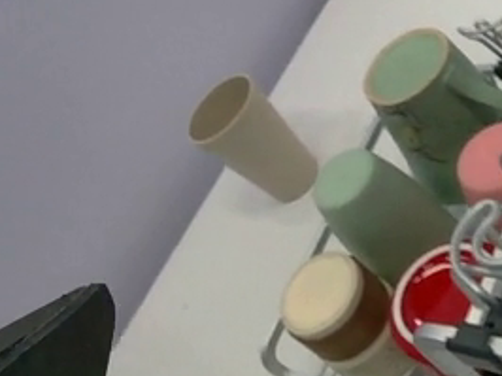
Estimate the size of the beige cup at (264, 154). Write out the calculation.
Physical size ≈ 14.1 cm
Opposite edges: (207, 97), (303, 193)
Size in pixels = √((303 - 207)² + (193 - 97)²) = 136 px
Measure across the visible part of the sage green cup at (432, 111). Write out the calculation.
Physical size ≈ 8.1 cm
Opposite edges: (400, 150), (472, 65)
Size in pixels = √((472 - 400)² + (150 - 65)²) = 111 px
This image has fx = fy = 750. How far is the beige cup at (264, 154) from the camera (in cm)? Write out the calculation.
Distance = focal length · physical size / size in pixels = 750 · 14.1 / 136 = 77.8 cm
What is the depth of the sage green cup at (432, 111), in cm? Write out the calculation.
Distance = focal length · physical size / size in pixels = 750 · 8.1 / 111 = 54.7 cm
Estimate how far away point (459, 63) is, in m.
0.522
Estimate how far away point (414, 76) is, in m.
0.526
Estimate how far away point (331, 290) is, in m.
0.489
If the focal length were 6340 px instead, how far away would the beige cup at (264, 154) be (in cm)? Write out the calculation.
Distance = focal length · physical size / size in pixels = 6340 · 14.1 / 136 = 657.3 cm
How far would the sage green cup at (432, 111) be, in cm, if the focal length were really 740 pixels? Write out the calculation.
Distance = focal length · physical size / size in pixels = 740 · 8.1 / 111 = 54.0 cm
